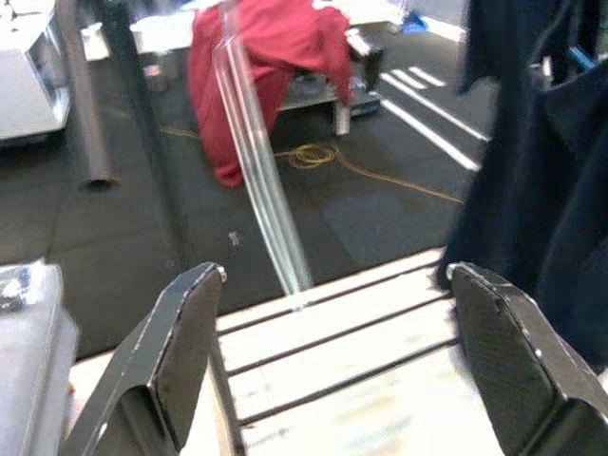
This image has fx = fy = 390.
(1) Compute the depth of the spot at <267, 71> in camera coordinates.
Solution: 46.3 in.
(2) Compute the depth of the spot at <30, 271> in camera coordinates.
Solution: 26.3 in.
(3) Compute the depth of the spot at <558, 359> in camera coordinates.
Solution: 2.7 in.
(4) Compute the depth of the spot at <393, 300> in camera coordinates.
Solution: 38.3 in.
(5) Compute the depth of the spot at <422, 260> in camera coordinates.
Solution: 42.5 in.
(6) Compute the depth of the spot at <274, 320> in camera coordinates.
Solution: 36.4 in.
